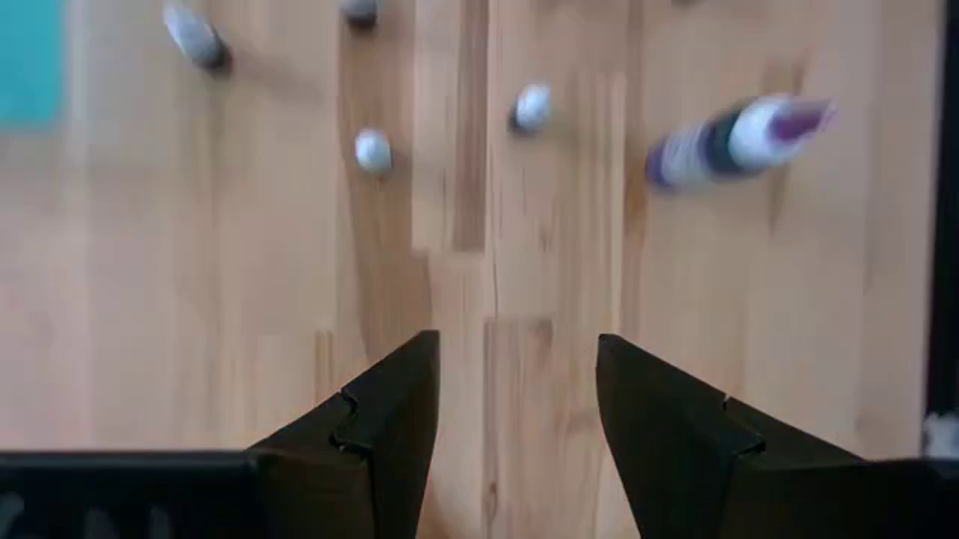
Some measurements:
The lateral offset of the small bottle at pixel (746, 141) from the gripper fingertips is 110 millimetres right.
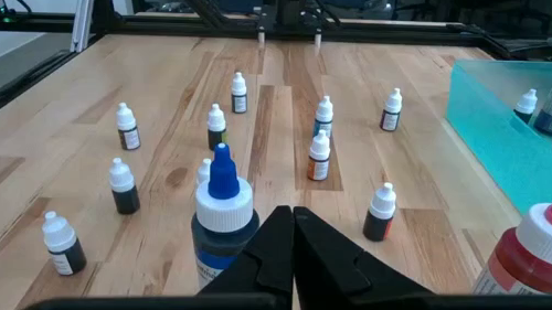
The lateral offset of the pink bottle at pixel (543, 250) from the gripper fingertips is 112 millimetres right.
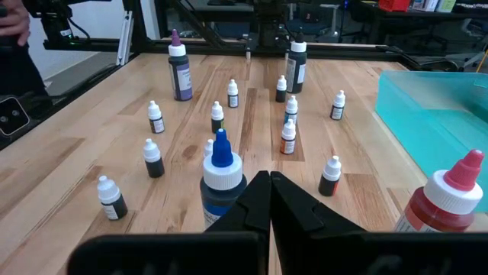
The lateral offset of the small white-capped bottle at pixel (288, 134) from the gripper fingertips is 41 millimetres right.
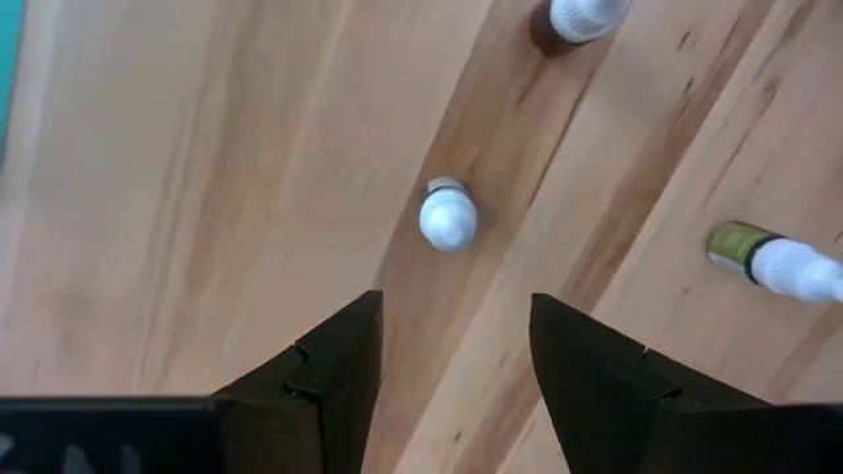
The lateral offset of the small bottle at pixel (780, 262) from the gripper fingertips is 105 millimetres right.
